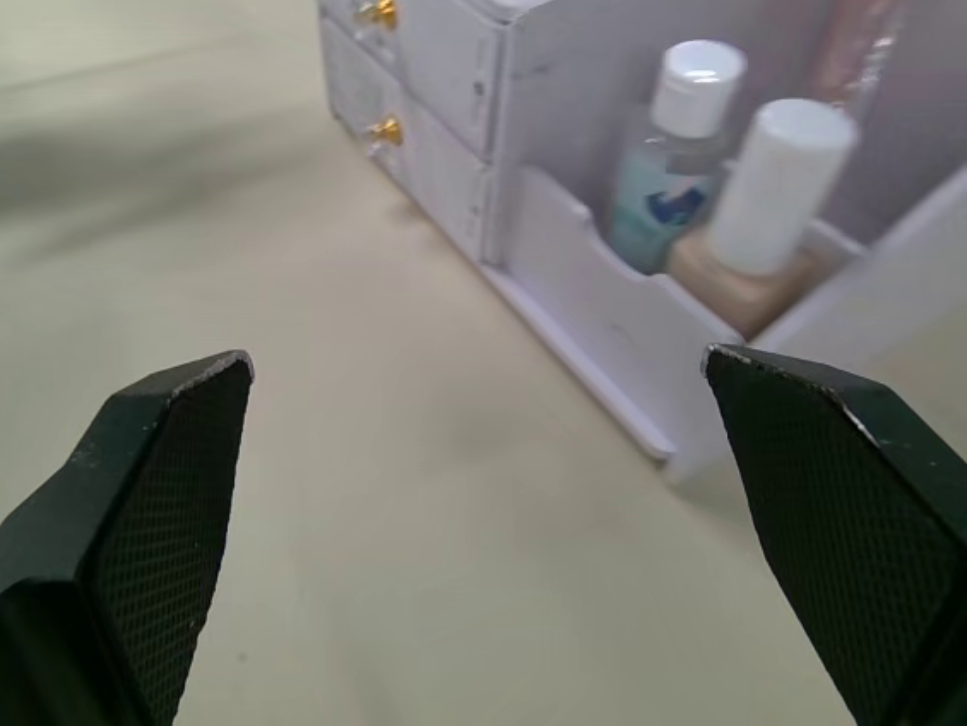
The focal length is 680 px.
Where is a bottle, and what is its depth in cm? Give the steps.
Pixel: (676, 148)
Endpoints: (627, 144), (721, 167)
Apparent span = sqrt((721 - 627)^2 + (167 - 144)^2) = 97 px
Physical span: about 3.2 cm
Distance = focal length * physical span / apparent span = 680 * 3.2 / 97 = 22.4 cm
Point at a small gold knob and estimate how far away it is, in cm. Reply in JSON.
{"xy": [379, 11], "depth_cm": 26.6}
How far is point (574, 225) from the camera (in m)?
0.230
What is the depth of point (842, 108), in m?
0.202
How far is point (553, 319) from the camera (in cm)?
26.3
